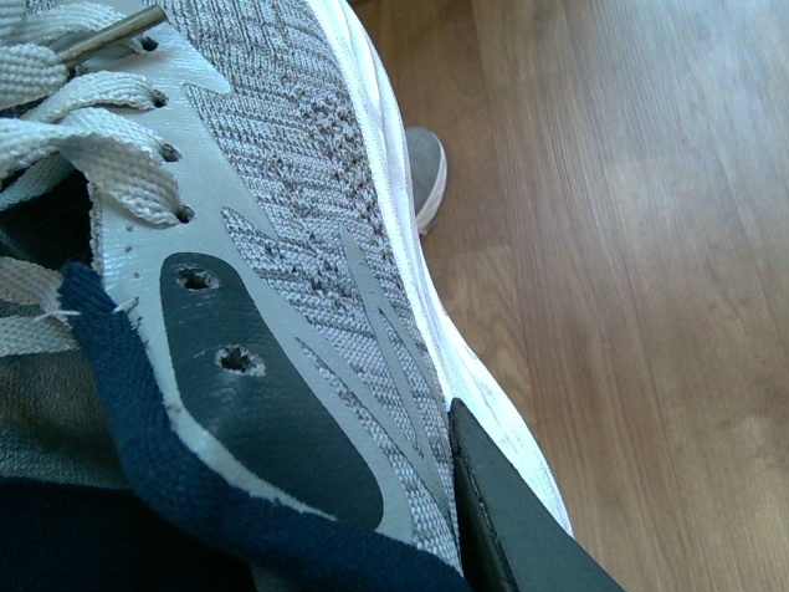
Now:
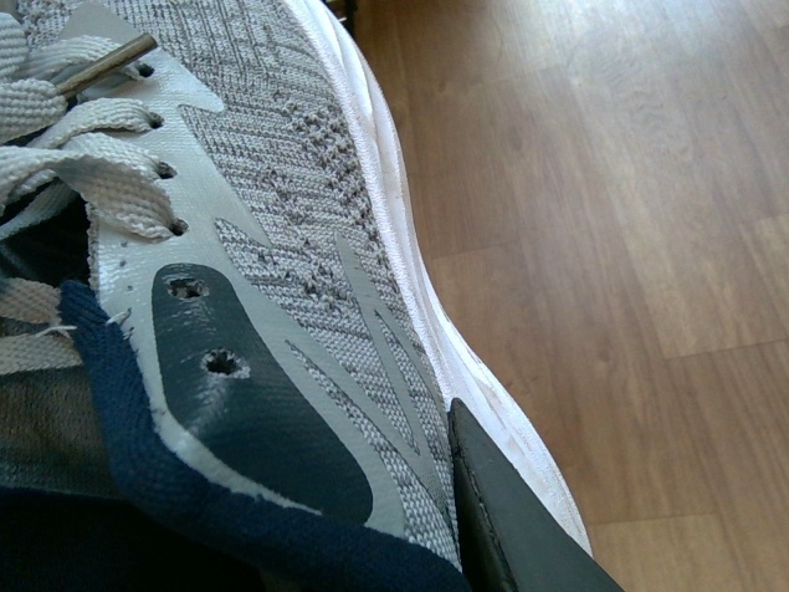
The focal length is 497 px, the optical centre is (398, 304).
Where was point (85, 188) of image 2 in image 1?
moved
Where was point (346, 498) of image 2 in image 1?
on the gripper
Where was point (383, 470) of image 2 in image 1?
moved
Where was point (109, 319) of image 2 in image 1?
moved
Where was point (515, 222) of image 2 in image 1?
[549, 199]
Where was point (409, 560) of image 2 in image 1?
on the gripper
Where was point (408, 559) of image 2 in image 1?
on the gripper
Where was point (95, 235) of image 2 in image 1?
moved
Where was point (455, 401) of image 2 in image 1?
on the gripper
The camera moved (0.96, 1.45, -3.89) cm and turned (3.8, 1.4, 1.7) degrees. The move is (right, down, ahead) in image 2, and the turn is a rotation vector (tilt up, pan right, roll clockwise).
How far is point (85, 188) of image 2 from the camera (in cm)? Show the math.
Same point in image 1: it moved, so can't triangulate
Depth ≈ 7.2 cm
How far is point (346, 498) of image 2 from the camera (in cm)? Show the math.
Same point in image 1: it moves with the camera, so can't triangulate
Depth ≈ 6.2 cm
